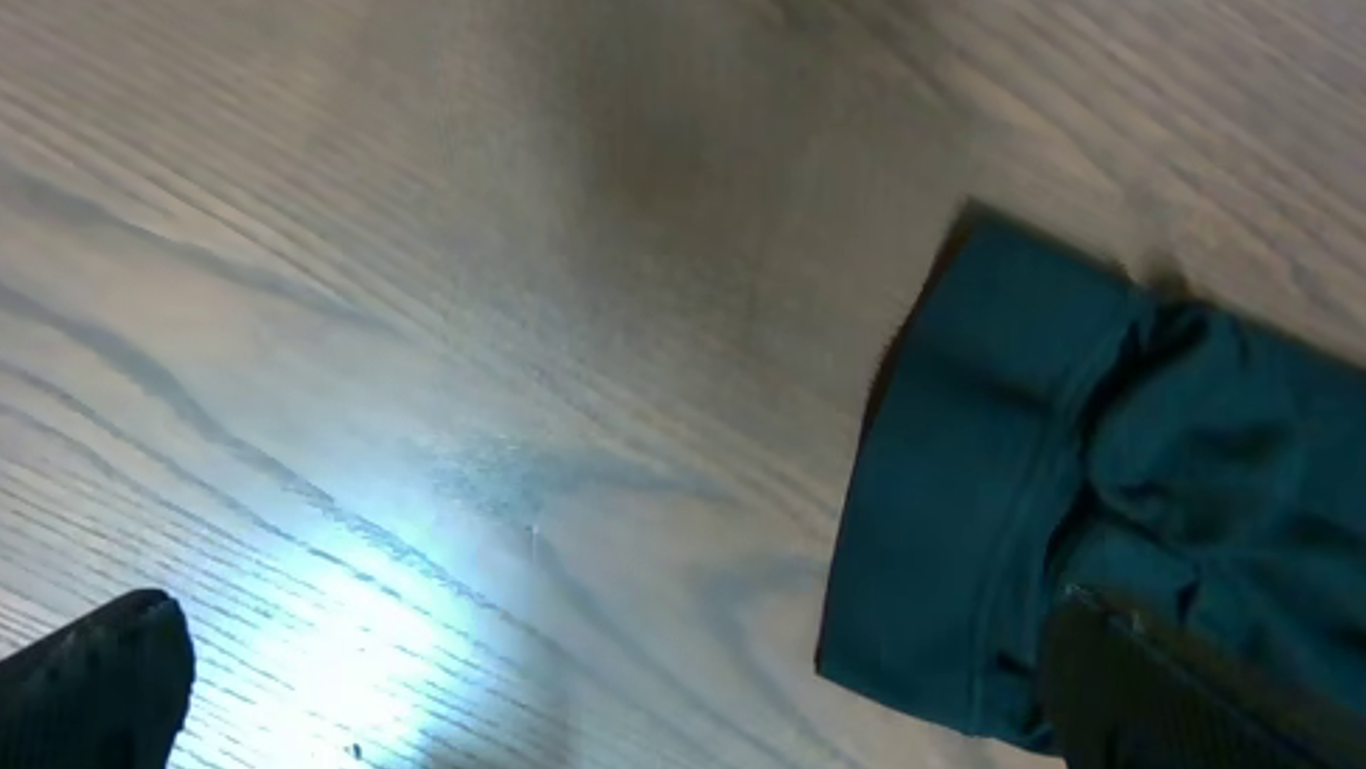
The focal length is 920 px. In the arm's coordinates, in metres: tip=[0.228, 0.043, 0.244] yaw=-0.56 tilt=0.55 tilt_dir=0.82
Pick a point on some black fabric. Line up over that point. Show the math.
Black fabric: pixel (1126, 447)
Where the gripper would land: (539, 453)
Gap right in the picture ≈ 0.237 m
Gap up in the picture ≈ 0.002 m
Picture right, in the arm's axes = (cos(yaw), sin(yaw)) = (cos(-0.56), sin(-0.56)) = (0.847, -0.531)
Picture up, in the arm's axes = (-sin(yaw), cos(yaw)) = (0.531, 0.847)
Move = gap right * picture right + gap up * picture up = 0.237 * (0.847, -0.531) + 0.002 * (0.531, 0.847) = (0.202, -0.124) m
Target = tip + move = (0.228, 0.043) + (0.202, -0.124) = (0.430, -0.081) m
Length of the move = sqrt(0.202^2 + (-0.124)^2) = 0.237 m
Lined up already (within 0.02 m)? 0.237 >= 0.02, so no
